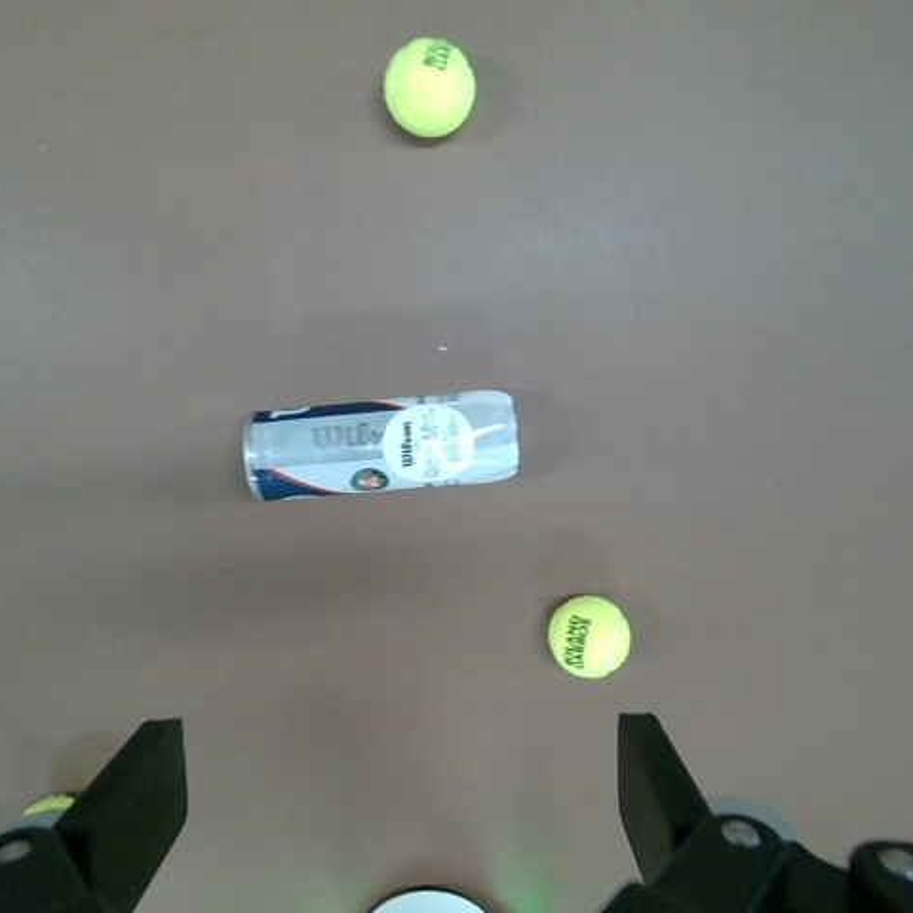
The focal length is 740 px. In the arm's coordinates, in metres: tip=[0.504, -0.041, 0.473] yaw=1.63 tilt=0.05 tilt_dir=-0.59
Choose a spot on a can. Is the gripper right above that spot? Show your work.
Can: pixel (449, 438)
Where the gripper would land: (449, 452)
Gap right in the picture ≈ 0.001 m
Gap up in the picture ≈ 0.011 m
Picture right, in the arm's axes = (cos(yaw), sin(yaw)) = (cos(1.63), sin(1.63)) = (-0.059, 0.998)
Picture up, in the arm's axes = (-sin(yaw), cos(yaw)) = (-0.998, -0.059)
Move = gap right × picture right + gap up × picture up = 0.001 × (-0.059, 0.998) + 0.011 × (-0.998, -0.059) = (-0.011, 0.000) m
New position = tip + move = (0.504, -0.041) + (-0.011, 0.000) = (0.493, -0.041) m
Distance to move = √((-0.011)² + 0.000²) = 0.011 m
Lined up (within 0.02 m)? 0.011 < 0.02, so yes
